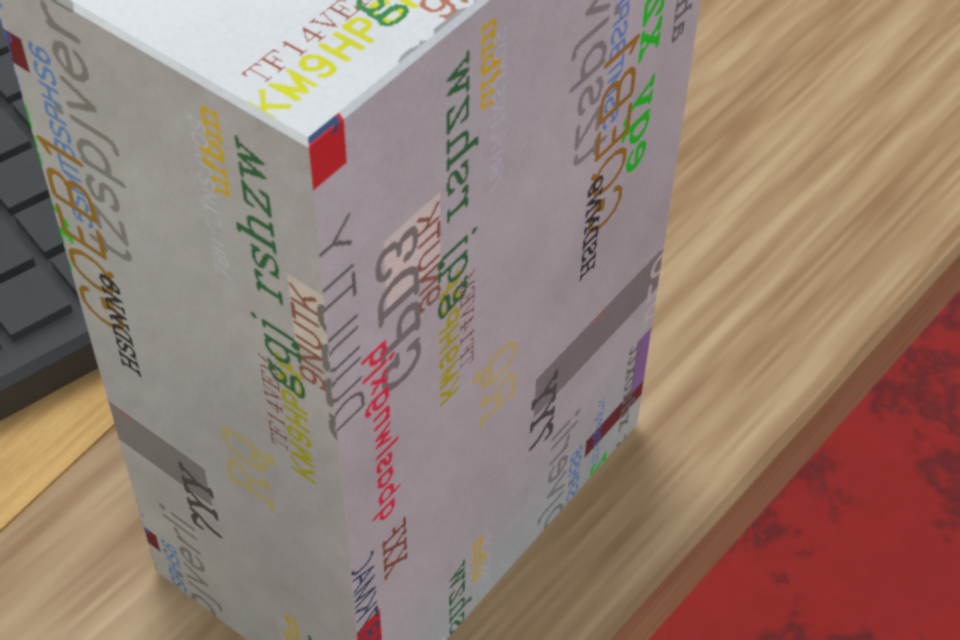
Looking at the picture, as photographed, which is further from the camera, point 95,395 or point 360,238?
point 95,395

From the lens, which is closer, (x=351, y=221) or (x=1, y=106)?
(x=351, y=221)

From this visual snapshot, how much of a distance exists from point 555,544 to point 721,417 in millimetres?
55

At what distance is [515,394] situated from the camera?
0.304 metres

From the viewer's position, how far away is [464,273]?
0.258 m

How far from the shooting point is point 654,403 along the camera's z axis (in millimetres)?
387

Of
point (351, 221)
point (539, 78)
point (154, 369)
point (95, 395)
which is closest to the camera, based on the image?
point (351, 221)

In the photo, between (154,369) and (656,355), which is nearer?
(154,369)

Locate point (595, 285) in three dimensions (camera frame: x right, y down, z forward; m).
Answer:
(0.023, -0.007, 0.311)

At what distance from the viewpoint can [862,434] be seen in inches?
49.31

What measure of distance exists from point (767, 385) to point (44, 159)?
0.201 metres

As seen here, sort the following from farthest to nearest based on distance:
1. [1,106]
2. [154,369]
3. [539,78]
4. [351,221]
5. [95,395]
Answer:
[1,106]
[95,395]
[154,369]
[539,78]
[351,221]

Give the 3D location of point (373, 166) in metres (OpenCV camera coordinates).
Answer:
(-0.015, -0.021, 0.217)

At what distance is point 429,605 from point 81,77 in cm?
14.2

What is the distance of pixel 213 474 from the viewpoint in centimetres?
29.4

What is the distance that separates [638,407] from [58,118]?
17.6cm

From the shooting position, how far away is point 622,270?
31.9cm

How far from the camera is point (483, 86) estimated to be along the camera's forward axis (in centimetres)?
23.1

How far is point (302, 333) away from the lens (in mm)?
235

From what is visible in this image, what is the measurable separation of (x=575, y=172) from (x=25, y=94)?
3.65 inches

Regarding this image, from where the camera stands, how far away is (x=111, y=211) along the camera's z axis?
0.822 ft

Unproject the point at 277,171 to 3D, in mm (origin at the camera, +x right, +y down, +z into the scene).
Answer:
(-27, -20, 210)

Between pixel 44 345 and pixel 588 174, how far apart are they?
160mm
